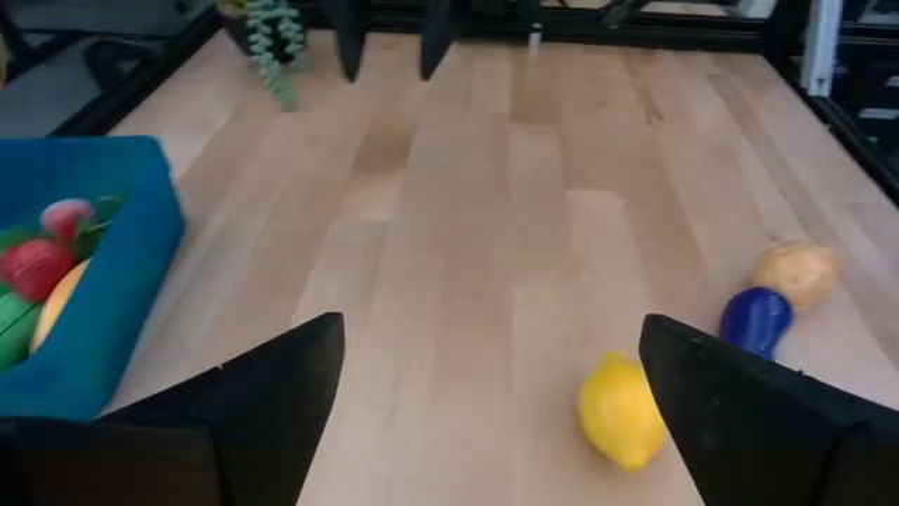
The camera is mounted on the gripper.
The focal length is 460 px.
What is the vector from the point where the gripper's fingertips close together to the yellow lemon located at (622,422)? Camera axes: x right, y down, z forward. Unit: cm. (7.1, 6.0, 10.6)
